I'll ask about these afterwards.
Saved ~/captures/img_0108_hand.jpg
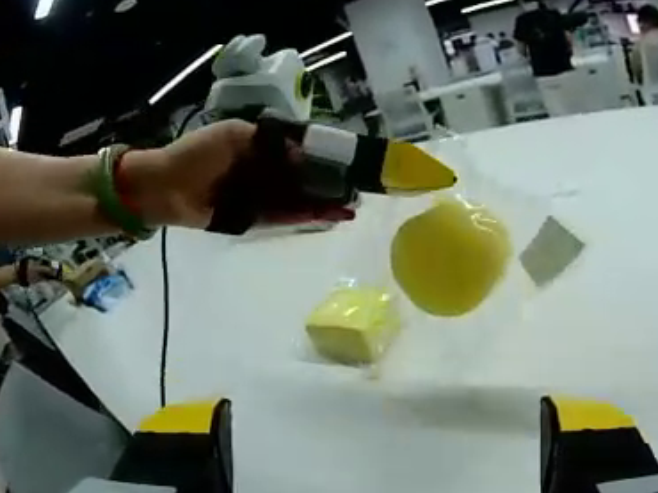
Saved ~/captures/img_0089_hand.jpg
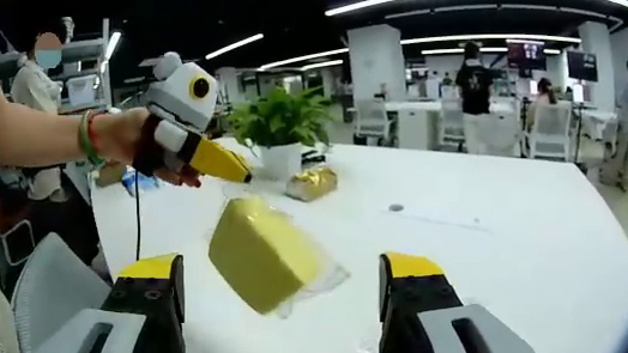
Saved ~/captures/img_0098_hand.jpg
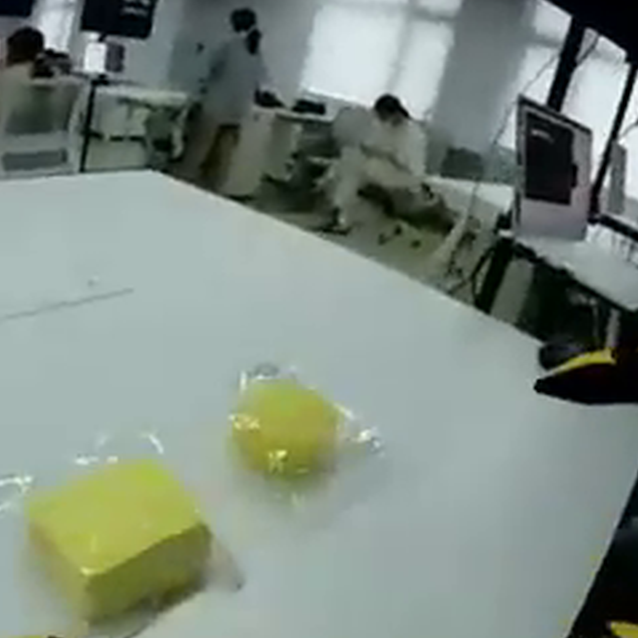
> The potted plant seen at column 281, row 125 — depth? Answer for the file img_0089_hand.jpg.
31.5 inches
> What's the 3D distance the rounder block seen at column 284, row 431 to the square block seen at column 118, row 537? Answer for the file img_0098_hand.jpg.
6.2 inches
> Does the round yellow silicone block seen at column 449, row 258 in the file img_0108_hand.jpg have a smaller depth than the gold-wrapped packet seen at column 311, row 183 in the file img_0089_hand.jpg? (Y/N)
Y
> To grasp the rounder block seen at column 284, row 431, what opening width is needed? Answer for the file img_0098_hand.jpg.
3.3 inches
